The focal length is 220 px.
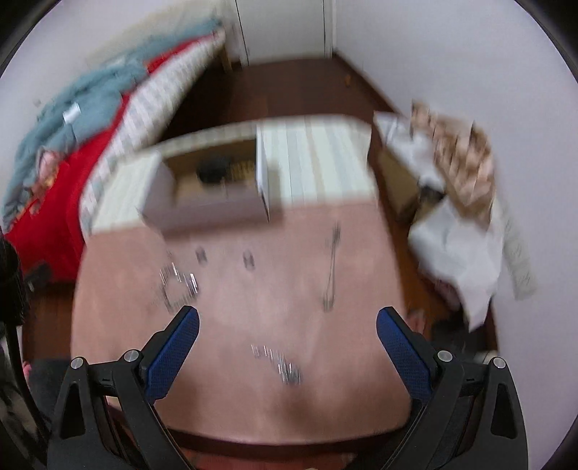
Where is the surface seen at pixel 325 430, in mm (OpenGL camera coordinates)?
(46, -222, -197)

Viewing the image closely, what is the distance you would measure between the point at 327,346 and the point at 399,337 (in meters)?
0.181

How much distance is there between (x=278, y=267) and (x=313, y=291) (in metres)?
0.055

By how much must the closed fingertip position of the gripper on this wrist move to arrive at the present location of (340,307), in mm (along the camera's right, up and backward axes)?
(64, -40, -132)

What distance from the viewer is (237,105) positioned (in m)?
1.267

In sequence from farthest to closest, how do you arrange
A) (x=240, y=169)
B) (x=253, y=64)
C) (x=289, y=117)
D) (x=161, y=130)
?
1. (x=253, y=64)
2. (x=289, y=117)
3. (x=161, y=130)
4. (x=240, y=169)

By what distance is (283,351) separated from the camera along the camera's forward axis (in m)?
0.245

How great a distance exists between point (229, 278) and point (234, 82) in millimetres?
1886

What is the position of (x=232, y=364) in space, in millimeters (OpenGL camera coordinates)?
(-68, -146, -241)

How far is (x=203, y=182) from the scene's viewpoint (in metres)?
0.351

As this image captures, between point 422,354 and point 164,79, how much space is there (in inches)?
43.70

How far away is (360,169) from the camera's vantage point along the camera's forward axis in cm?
35.1

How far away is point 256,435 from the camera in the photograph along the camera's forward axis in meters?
0.199

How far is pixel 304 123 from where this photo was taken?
416mm

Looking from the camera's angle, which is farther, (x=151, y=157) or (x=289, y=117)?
(x=289, y=117)

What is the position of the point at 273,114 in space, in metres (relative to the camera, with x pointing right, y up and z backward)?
(-0.085, 0.792, -1.176)

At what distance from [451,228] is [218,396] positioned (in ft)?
2.460

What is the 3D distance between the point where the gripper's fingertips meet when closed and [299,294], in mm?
147

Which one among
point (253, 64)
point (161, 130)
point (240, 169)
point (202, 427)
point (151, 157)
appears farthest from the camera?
point (253, 64)

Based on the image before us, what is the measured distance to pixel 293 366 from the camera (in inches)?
9.30

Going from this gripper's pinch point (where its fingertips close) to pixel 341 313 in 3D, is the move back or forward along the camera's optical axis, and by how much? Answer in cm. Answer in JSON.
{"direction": "forward", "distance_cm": 13.0}

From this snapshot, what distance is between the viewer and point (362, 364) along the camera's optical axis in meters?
0.230

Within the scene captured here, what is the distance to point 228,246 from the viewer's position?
0.309 m

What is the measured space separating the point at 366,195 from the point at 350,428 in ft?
1.090

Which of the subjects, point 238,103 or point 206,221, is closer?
point 206,221

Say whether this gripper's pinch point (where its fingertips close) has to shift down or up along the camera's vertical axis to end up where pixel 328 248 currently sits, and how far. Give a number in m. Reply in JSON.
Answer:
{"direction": "up", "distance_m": 0.032}

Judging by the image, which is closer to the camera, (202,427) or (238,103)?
(202,427)
